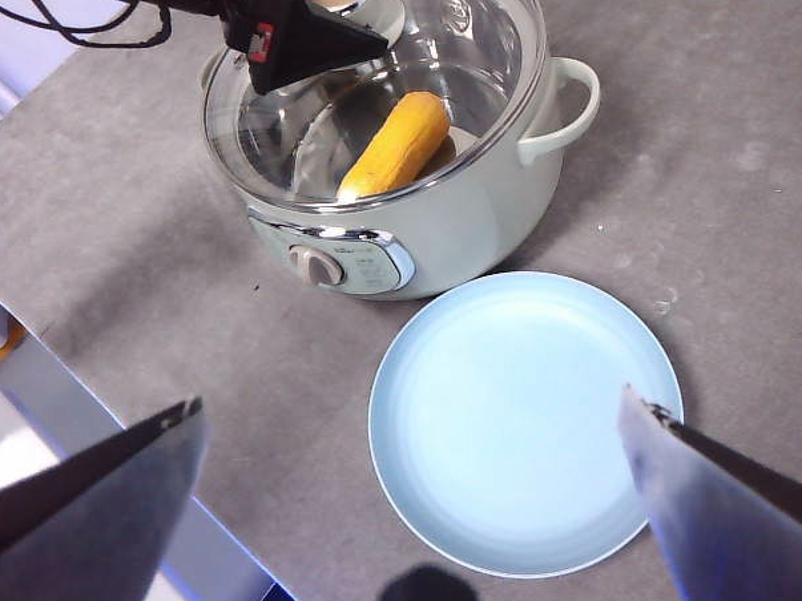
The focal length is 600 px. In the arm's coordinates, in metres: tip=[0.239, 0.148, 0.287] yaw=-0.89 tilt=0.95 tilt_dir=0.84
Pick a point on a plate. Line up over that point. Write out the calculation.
Plate: pixel (512, 455)
Spot straight below the gripper: (512, 578)
Offset right in the image ≈ 0.006 m
Offset up in the image ≈ 0.071 m
Image right, in the arm's axes = (cos(yaw), sin(yaw)) = (cos(-0.89), sin(-0.89)) = (0.629, -0.777)
Image up, in the arm's axes = (-sin(yaw), cos(yaw)) = (0.777, 0.629)
Move = offset right * image right + offset up * image up = 0.006 * (0.629, -0.777) + 0.071 * (0.777, 0.629) = (0.059, 0.040) m
Goal = tip + move = (0.239, 0.148) + (0.059, 0.040) = (0.298, 0.188) m
Distance to move = sqrt(0.059^2 + 0.040^2) = 0.071 m
Lined up before moving (within 0.02 m)? 0.071 >= 0.02, so no
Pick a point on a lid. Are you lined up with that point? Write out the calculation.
Lid: pixel (468, 47)
Spot straight below the gripper: (512, 578)
Offset right in the image ≈ 0.001 m
Offset up in the image ≈ 0.371 m
Image right, in the arm's axes = (cos(yaw), sin(yaw)) = (cos(-0.89), sin(-0.89)) = (0.629, -0.777)
Image up, in the arm's axes = (-sin(yaw), cos(yaw)) = (0.777, 0.629)
Move = offset right * image right + offset up * image up = 0.001 * (0.629, -0.777) + 0.371 * (0.777, 0.629) = (0.289, 0.233) m
Goal = tip + move = (0.239, 0.148) + (0.289, 0.233) = (0.528, 0.381) m
Distance to move = sqrt(0.289^2 + 0.233^2) = 0.371 m
Lined up (within 0.02 m)? 0.371 >= 0.02, so no
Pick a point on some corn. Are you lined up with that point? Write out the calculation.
Corn: pixel (415, 126)
Spot straight below the gripper: (512, 578)
Offset right in the image ≈ -0.041 m
Offset up in the image ≈ 0.291 m
Image right, in the arm's axes = (cos(yaw), sin(yaw)) = (cos(-0.89), sin(-0.89)) = (0.629, -0.777)
Image up, in the arm's axes = (-sin(yaw), cos(yaw)) = (0.777, 0.629)
Move = offset right * image right + offset up * image up = -0.041 * (0.629, -0.777) + 0.291 * (0.777, 0.629) = (0.200, 0.215) m
Goal = tip + move = (0.239, 0.148) + (0.200, 0.215) = (0.439, 0.363) m
Distance to move = sqrt(0.200^2 + 0.215^2) = 0.294 m
Lined up (within 0.02 m)? 0.294 >= 0.02, so no
